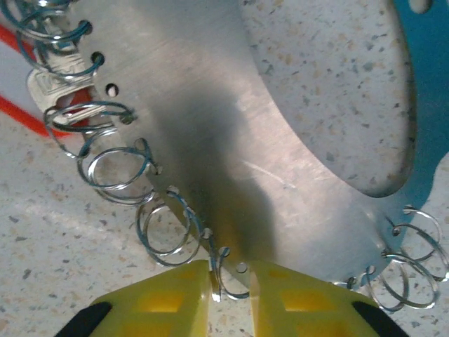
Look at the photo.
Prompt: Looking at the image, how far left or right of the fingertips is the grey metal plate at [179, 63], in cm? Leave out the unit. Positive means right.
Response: -1.7

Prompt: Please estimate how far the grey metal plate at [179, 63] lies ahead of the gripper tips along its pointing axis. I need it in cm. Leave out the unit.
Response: 3.0

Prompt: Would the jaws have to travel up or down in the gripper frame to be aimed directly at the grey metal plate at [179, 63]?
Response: up

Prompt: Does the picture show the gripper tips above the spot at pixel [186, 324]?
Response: yes

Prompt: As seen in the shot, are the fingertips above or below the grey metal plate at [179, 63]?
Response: below

